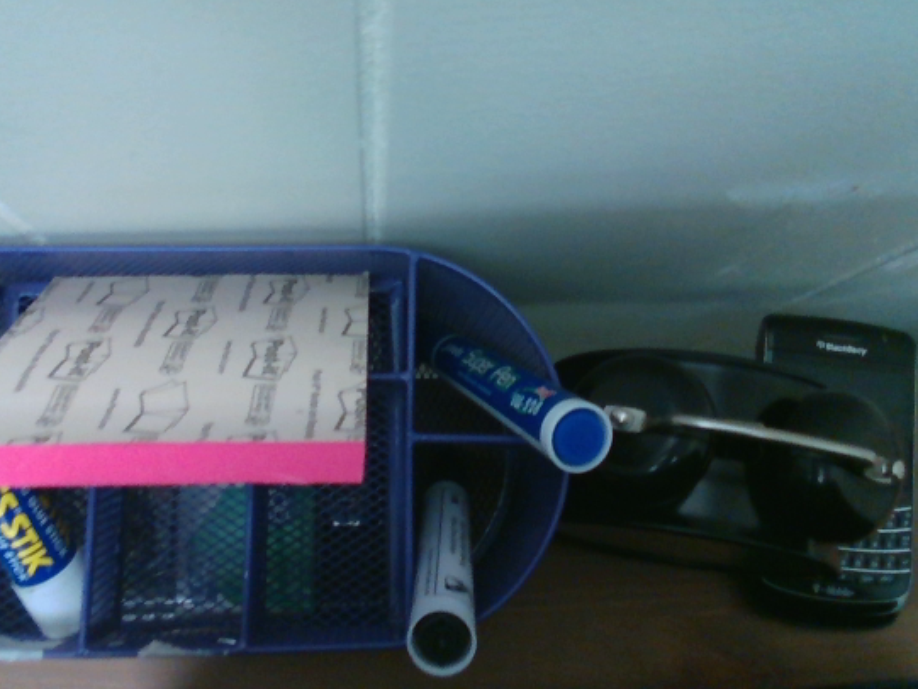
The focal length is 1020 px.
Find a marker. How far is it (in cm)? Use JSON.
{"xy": [440, 642], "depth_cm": 26.5}
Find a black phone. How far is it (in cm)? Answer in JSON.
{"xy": [862, 358], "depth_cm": 38.9}
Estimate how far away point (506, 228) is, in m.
0.31
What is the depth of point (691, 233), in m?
0.32
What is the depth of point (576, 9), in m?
0.18
